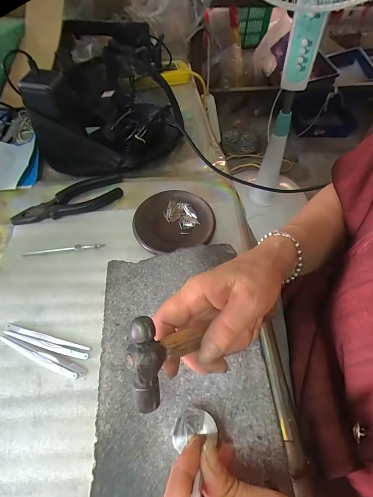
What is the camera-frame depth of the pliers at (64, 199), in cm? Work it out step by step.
Opposite edges: (11, 218), (122, 193)
Actual span parallel to the image plane ≈ 17.4 cm
Span in the image = √((122 − 11)² + (218 − 193)²) = 114 px
Focal length ≈ 280 px
Distance from the camera = focal length × actual span / span in the image = 280 × 17.4 / 114 = 42.7 cm
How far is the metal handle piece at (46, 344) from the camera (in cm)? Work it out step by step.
Opposite edges: (5, 334), (88, 357)
Actual span parallel to the image plane ≈ 9.8 cm
Span in the image = √((88 − 5)² + (357 − 334)²) = 86 px
Distance from the camera = focal length × actual span / span in the image = 280 × 9.8 / 86 = 31.9 cm
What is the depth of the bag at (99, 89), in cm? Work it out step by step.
Opposite edges: (20, 96), (168, 96)
Actual span parallel to the image plane ≈ 25.9 cm
Span in the image = 168 − 20 = 148 px
Distance from the camera = focal length × actual span / span in the image = 280 × 25.9 / 148 = 49.0 cm
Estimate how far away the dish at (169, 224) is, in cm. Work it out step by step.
Opposite edges: (132, 223), (216, 223)
Actual span parallel to the image plane ≈ 12.1 cm
Span in the image = 216 − 132 = 84 px
Distance from the camera = focal length × actual span / span in the image = 280 × 12.1 / 84 = 40.3 cm
